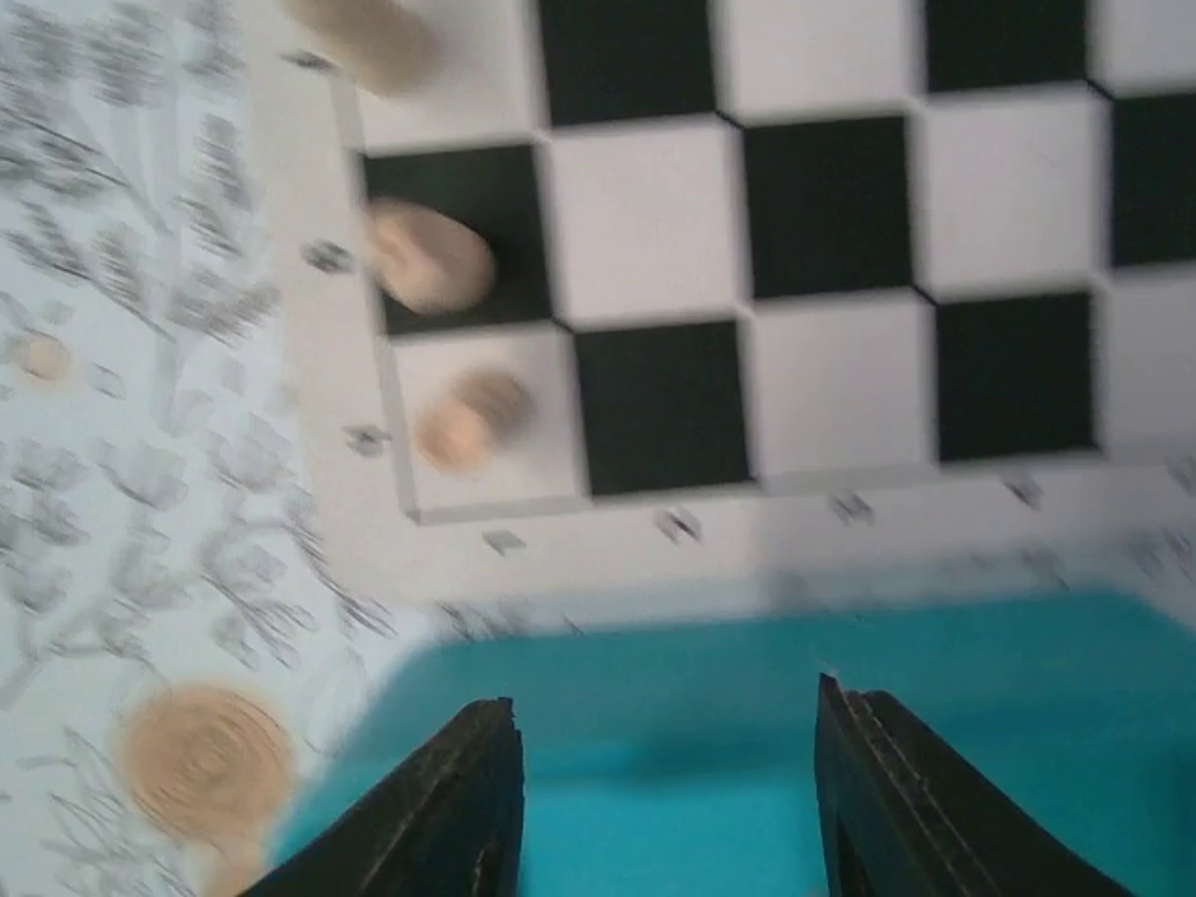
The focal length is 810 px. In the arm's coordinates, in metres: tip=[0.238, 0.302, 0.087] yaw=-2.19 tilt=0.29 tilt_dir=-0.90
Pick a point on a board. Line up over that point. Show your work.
Board: pixel (978, 270)
Spot straight below the gripper: (662, 555)
Gap right in the image ≈ 0.066 m
Gap up in the image ≈ 0.059 m
Image right, in the arm's axes = (cos(yaw), sin(yaw)) = (cos(-2.19), sin(-2.19)) = (-0.580, -0.814)
Image up, in the arm's axes = (-sin(yaw), cos(yaw)) = (0.814, -0.580)
Move = gap right × image right + gap up × image up = 0.066 × (-0.580, -0.814) + 0.059 × (0.814, -0.580) = (0.010, -0.088) m
New position = tip + move = (0.238, 0.302) + (0.010, -0.088) = (0.248, 0.214) m
Distance to move = √(0.010² + (-0.088)²) = 0.089 m
Lined up before moving (within 0.02 m)? 0.089 ≥ 0.02, so no
